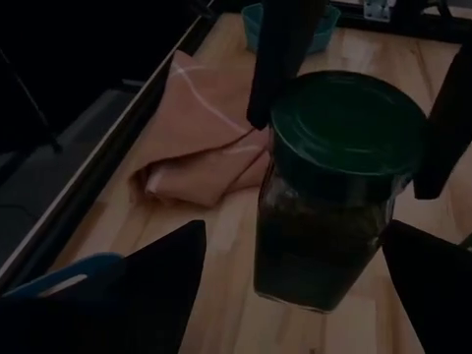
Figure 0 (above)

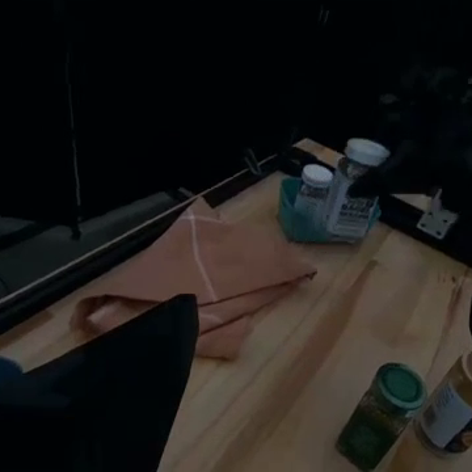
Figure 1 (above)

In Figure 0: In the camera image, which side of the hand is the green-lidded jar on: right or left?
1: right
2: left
1
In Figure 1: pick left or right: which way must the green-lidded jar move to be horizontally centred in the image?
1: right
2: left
2
